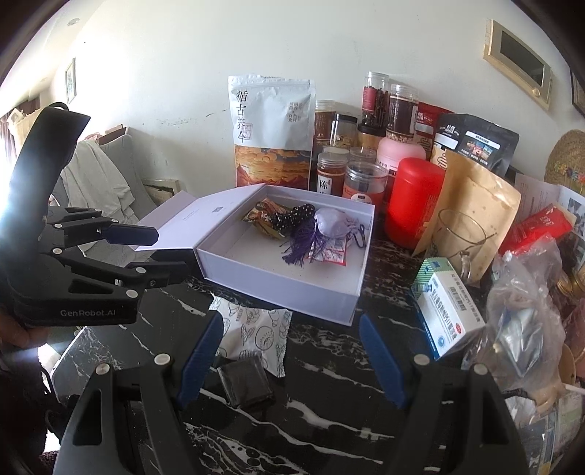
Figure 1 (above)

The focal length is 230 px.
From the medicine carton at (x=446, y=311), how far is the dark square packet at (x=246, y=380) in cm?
~23.2 centimetres
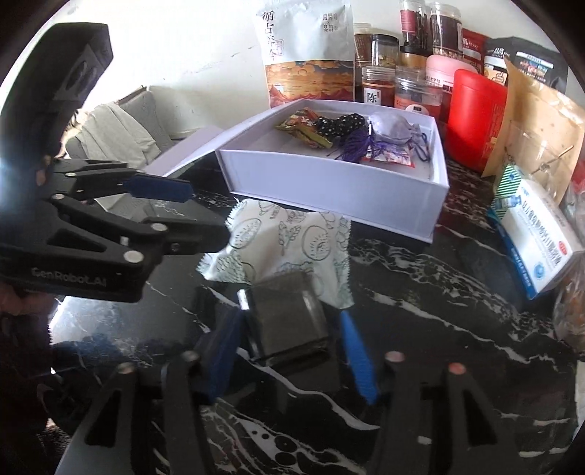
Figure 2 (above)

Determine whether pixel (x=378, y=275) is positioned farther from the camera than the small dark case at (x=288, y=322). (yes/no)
Yes
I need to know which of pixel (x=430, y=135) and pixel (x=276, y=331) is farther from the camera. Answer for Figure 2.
Pixel (x=430, y=135)
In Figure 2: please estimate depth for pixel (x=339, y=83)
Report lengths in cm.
~29.8 centimetres
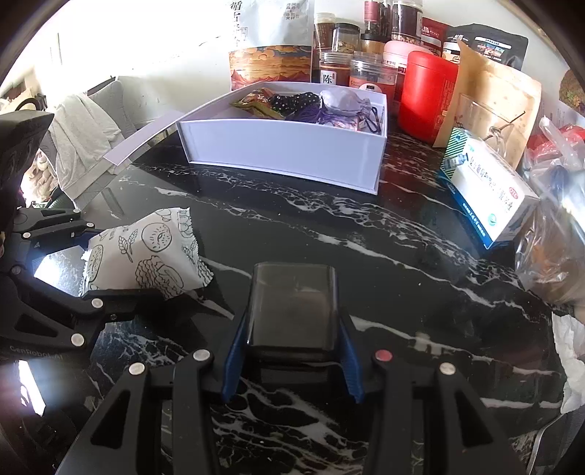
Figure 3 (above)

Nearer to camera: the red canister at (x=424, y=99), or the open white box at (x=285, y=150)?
The open white box
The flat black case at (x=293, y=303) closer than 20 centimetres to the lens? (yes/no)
Yes
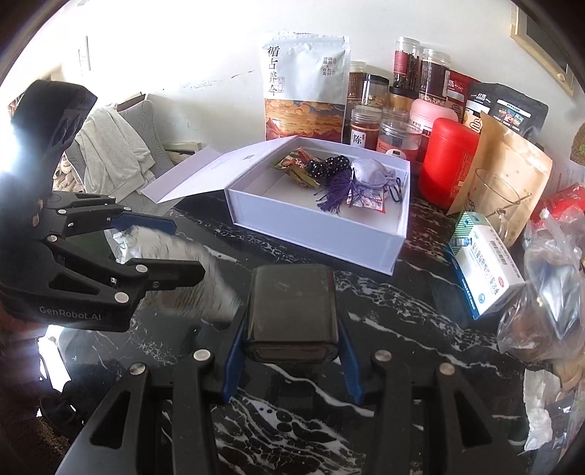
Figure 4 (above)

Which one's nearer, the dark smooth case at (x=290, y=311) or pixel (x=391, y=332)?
The dark smooth case at (x=290, y=311)
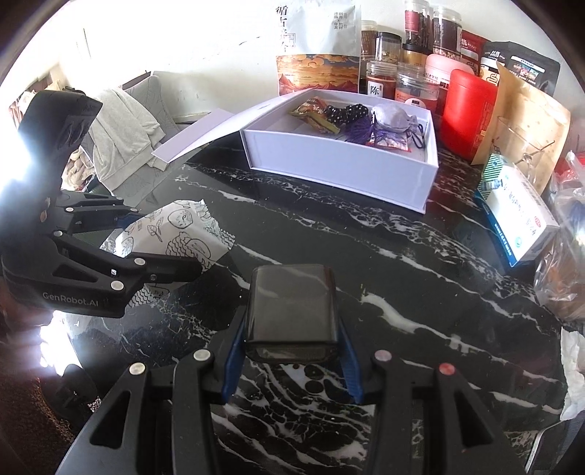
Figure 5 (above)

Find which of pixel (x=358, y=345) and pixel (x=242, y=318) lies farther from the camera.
Pixel (x=242, y=318)
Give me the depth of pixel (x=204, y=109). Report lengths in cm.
~77.9 centimetres
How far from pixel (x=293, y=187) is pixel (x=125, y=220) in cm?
~18.1 centimetres
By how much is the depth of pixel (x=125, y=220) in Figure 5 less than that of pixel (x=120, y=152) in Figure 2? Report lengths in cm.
47.8 centimetres
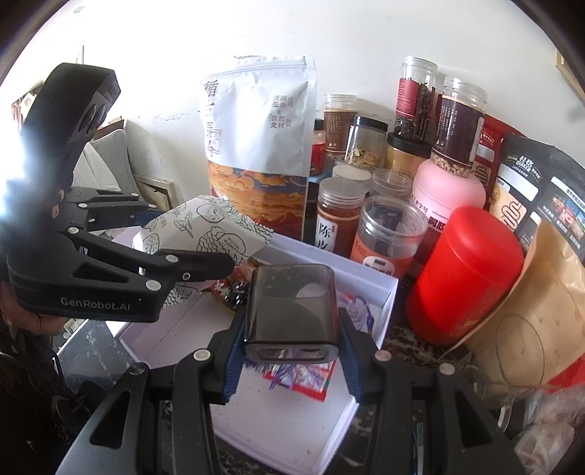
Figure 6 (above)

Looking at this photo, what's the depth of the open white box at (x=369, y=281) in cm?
~25.9 centimetres
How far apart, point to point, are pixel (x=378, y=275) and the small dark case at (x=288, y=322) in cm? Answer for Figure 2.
~8.7 centimetres
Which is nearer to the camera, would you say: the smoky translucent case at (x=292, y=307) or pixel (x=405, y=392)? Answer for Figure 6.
Pixel (x=405, y=392)
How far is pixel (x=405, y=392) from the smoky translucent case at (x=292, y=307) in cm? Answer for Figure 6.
~6.0 centimetres
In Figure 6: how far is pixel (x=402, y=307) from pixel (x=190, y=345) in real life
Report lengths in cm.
~27.5 centimetres
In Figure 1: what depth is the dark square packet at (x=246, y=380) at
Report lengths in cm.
~18.5 centimetres
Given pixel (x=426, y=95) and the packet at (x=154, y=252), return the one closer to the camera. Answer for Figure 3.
The packet at (x=154, y=252)
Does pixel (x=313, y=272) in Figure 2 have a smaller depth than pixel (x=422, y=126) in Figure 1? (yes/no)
Yes
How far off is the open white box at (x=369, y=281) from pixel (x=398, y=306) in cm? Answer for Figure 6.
~6.6 centimetres
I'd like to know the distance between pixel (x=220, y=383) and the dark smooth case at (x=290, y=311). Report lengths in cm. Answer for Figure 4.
~4.4 centimetres
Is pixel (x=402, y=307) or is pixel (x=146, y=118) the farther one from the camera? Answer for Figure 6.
Pixel (x=146, y=118)
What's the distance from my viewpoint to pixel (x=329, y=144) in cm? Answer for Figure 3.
~17.6 centimetres
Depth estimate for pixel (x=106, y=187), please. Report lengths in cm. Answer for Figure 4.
~62.7 centimetres
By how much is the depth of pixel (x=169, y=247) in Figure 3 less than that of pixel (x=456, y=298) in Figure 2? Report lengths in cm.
2.3 centimetres
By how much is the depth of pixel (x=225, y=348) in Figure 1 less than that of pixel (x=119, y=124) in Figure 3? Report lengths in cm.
40.9 centimetres
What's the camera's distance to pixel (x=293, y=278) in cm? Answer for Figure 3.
~10.6 centimetres
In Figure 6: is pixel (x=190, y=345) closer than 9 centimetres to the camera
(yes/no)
No
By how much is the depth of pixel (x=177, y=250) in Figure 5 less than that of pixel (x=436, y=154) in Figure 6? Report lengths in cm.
8.2 centimetres
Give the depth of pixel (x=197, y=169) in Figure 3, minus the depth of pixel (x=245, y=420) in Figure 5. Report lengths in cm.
11.8 centimetres
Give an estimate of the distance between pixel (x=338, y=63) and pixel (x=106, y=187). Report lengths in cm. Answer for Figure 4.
~87.1 centimetres
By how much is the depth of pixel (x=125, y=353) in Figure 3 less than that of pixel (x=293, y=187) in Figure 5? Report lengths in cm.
14.1 centimetres
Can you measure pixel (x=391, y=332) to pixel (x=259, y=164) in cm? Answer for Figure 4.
~28.9 centimetres
